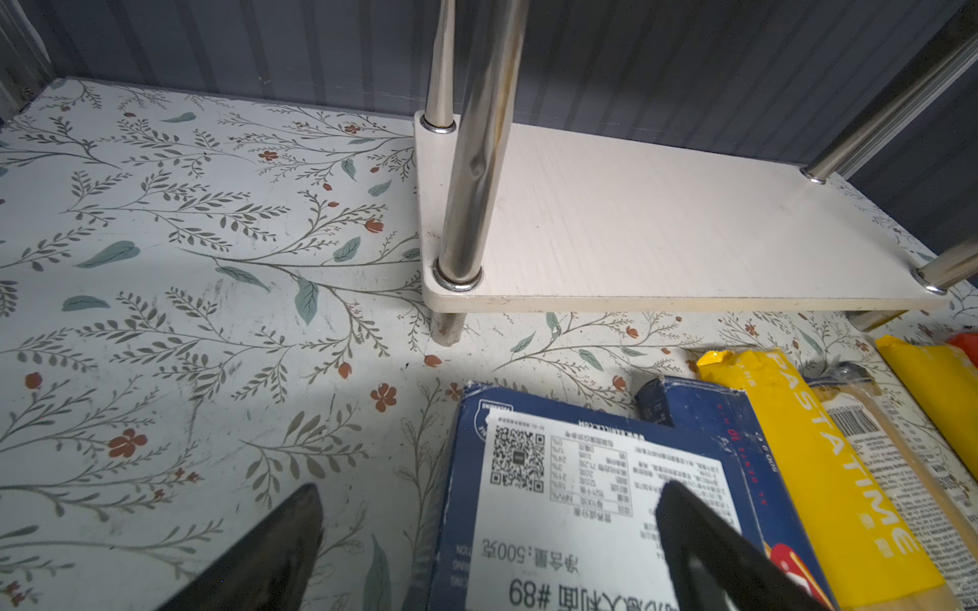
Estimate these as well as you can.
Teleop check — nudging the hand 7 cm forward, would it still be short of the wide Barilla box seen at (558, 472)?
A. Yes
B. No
B
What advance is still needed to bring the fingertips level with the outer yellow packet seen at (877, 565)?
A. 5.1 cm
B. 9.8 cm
A
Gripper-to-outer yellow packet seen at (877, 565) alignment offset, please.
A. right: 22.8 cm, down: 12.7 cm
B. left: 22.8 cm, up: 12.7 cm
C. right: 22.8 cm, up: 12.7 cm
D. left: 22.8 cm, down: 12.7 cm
A
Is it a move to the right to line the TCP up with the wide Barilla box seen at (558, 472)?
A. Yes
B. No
A
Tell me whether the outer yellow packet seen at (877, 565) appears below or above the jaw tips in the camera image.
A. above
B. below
B
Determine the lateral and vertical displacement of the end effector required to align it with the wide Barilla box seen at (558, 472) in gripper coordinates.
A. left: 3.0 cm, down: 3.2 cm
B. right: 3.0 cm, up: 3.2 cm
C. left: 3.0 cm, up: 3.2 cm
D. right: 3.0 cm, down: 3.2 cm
D
